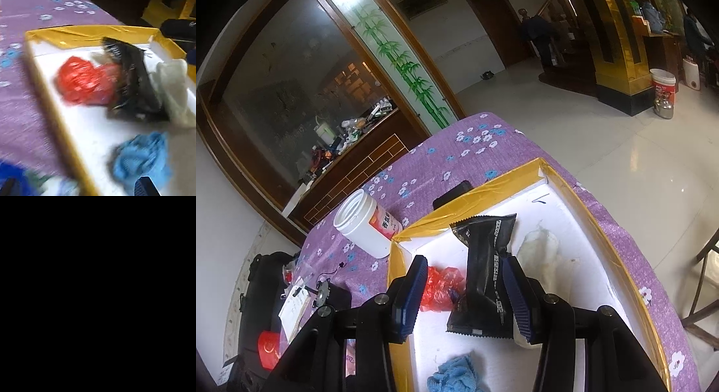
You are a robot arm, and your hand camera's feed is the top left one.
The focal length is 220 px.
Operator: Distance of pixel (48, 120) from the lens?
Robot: approx. 23cm
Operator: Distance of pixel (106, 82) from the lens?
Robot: approx. 25cm
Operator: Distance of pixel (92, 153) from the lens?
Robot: approx. 21cm
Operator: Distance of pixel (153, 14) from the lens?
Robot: approx. 207cm
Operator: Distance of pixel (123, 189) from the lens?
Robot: approx. 19cm
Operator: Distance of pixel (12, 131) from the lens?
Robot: approx. 21cm
